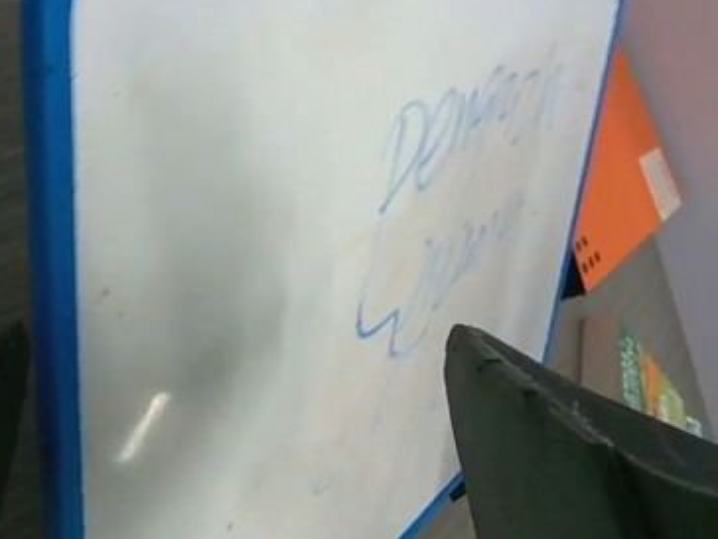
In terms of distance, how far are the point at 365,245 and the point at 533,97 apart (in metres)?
0.116

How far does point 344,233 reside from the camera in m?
0.191

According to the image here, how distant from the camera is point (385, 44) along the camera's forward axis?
0.603 feet

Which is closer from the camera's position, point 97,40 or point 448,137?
point 97,40

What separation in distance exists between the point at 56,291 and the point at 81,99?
1.17 inches

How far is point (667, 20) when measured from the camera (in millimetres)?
771

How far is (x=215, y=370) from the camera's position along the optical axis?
0.159 meters

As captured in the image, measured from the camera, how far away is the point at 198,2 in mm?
125

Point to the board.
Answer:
[221,123]

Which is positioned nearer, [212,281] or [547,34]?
[212,281]

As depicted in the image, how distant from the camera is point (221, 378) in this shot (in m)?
0.162

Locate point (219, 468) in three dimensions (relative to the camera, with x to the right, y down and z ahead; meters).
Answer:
(-0.031, 0.044, 0.170)

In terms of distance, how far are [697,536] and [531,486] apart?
4.1 centimetres

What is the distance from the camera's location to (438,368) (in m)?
0.275

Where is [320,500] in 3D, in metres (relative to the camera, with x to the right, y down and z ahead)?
(-0.011, 0.065, 0.220)

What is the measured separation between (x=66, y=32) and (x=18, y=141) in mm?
139

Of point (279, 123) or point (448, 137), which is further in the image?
point (448, 137)

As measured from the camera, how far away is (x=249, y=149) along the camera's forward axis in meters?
0.149
